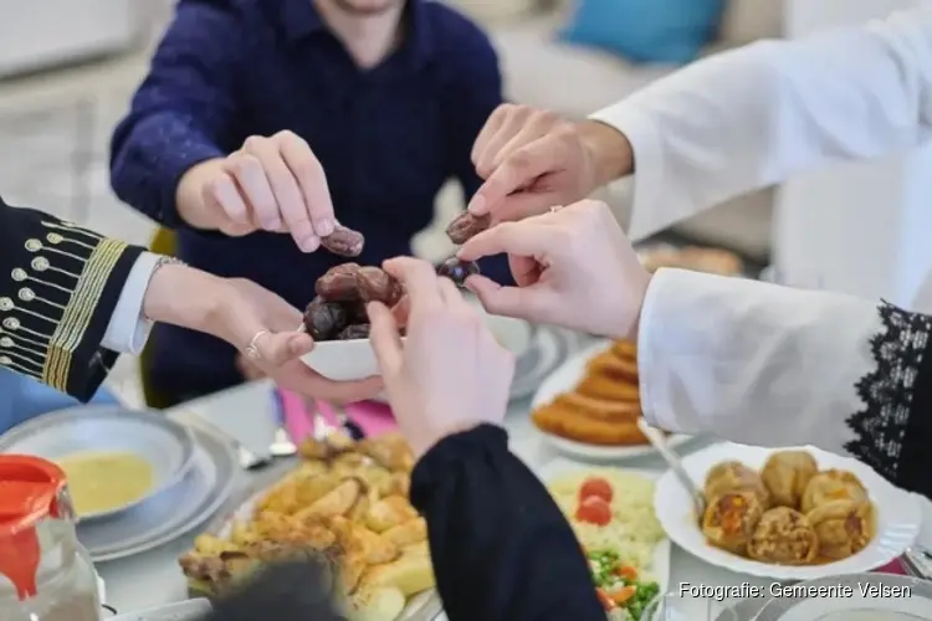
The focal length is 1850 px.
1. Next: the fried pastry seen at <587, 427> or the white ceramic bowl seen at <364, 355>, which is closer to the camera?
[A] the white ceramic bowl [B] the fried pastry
[A]
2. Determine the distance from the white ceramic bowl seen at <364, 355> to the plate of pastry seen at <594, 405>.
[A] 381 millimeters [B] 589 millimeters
[A]
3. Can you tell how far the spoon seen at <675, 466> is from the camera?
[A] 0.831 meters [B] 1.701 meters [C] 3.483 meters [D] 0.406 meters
[B]
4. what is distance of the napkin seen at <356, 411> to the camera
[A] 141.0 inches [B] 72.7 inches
[B]
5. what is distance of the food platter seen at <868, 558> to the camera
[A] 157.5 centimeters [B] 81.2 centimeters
[A]
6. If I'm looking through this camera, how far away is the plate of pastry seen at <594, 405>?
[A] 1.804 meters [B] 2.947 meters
[A]
